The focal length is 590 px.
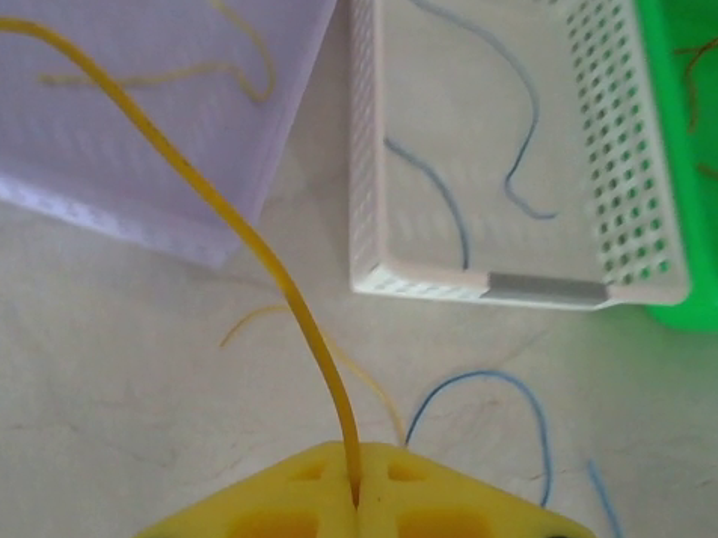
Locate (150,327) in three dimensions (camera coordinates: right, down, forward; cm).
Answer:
(-12.2, 3.4, 34.5)

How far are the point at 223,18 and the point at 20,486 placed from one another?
0.324 m

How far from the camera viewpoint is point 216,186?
1.252 feet

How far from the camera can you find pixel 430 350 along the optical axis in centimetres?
39.6

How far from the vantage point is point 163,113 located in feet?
1.261

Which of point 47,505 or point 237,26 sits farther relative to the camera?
point 237,26

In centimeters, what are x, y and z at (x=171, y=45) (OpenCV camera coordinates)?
(-12.9, -15.4, 40.0)

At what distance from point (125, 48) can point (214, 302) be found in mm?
184

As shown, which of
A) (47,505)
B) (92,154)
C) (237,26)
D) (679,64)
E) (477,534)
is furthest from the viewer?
(679,64)

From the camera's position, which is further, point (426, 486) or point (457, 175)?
point (457, 175)

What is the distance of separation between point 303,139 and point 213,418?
19.6 cm

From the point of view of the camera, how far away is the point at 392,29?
1.516ft

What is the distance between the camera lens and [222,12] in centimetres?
42.1

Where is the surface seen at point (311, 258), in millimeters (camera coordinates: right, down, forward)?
(-31, -7, 389)

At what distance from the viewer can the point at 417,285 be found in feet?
1.137

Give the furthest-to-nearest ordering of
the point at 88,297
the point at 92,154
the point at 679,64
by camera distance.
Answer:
the point at 679,64 → the point at 92,154 → the point at 88,297

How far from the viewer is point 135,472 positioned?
1.053ft

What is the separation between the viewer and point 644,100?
415mm

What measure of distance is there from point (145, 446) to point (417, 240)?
216 mm

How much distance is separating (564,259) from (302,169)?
0.208 meters

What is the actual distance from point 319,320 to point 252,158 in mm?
117

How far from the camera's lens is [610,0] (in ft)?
1.505
